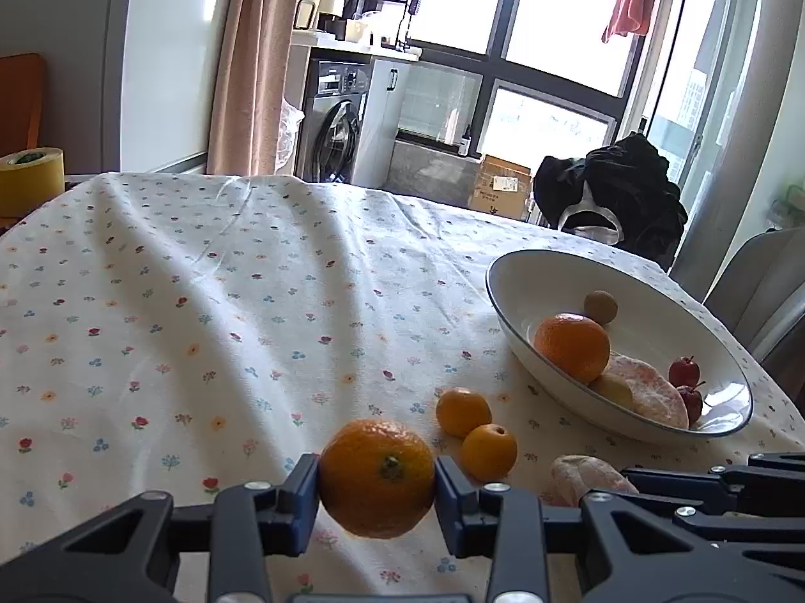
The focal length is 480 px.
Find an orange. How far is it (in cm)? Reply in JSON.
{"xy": [375, 470], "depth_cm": 12.9}
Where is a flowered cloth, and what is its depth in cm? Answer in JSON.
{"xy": [184, 335], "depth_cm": 24.1}
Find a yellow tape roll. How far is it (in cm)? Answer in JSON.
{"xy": [27, 179], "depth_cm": 33.4}
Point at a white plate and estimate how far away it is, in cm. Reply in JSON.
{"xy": [531, 286], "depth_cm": 33.4}
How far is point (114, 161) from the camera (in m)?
0.803
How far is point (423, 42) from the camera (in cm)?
238.2
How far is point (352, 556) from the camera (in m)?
0.164
